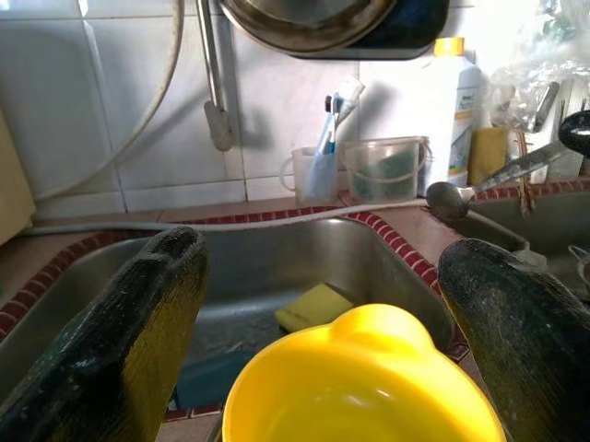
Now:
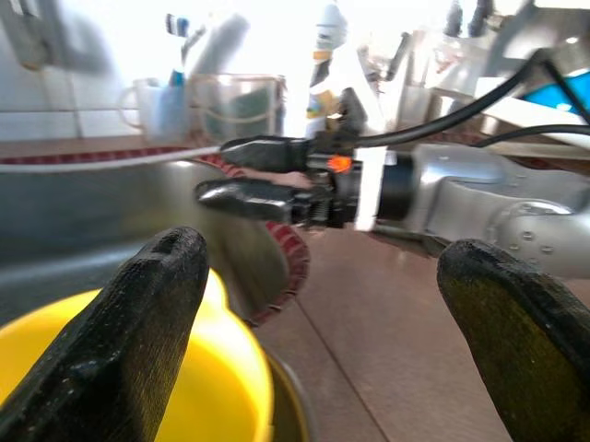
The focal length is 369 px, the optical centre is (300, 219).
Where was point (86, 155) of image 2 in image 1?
[253, 215]
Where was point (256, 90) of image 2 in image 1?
[401, 152]
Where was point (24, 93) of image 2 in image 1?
[211, 168]
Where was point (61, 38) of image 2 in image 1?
[240, 124]
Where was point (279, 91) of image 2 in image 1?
[422, 152]
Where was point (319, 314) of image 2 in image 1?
hidden
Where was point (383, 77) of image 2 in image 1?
[530, 129]
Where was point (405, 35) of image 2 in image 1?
[552, 85]
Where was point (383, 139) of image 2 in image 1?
moved
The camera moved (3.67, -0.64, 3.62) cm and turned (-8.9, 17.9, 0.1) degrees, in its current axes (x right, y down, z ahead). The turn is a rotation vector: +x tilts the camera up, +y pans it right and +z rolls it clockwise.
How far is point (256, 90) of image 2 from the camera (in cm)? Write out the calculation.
Match in image 1: (401, 152)
Lens distortion: small
Without the rotation = (401, 152) rotated by (8.9, -17.9, -0.1) degrees = (285, 94)
Parallax in x = 285 - 256 = 29 px
Pixels from centre = 285 - 300 = -15 px
Depth = (focal length * move right - pixels from centre * move ahead) / parallax = (369 * 3.67 - (-15) * 3.62) / 29 = (1354.23 - (-54.3)) / 29 = 1408.53 / 29 = 48.6 cm
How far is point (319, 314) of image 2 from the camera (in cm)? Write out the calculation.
Match in image 1: hidden, so can't triangulate
Depth by eye ≈ 26.1 cm
